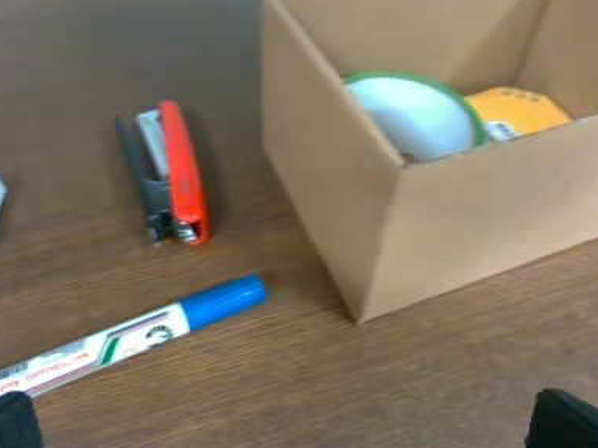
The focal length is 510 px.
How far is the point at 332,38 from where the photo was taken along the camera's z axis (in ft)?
0.912

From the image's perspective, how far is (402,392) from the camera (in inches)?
8.60

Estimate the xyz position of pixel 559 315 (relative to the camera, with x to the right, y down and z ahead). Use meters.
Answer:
(0.127, 0.045, 0.246)

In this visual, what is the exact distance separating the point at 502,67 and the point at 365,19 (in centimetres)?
12.0

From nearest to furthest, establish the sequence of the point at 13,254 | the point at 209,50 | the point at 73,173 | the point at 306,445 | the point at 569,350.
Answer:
the point at 306,445 → the point at 569,350 → the point at 13,254 → the point at 73,173 → the point at 209,50

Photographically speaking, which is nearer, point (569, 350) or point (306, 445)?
point (306, 445)

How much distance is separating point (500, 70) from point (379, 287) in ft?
0.674

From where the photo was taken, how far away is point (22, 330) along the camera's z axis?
23.1 cm

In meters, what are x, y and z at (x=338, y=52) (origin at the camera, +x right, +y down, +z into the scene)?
(0.022, -0.096, 0.286)

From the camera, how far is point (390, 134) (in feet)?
1.009

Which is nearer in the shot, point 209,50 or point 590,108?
point 590,108

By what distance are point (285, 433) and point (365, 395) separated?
38mm

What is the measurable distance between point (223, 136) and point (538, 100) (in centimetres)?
20.5

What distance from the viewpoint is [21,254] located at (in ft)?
0.848

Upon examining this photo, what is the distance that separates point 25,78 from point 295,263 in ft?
0.813

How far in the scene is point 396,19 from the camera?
28.4cm

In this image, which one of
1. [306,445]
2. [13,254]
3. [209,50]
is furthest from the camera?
[209,50]

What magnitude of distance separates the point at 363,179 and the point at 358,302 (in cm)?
6.5

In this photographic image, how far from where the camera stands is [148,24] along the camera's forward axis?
0.410 m

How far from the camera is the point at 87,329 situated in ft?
0.764

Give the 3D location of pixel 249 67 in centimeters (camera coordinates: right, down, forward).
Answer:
(-3.6, -11.5, 37.4)

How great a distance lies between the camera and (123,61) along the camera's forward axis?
0.375m
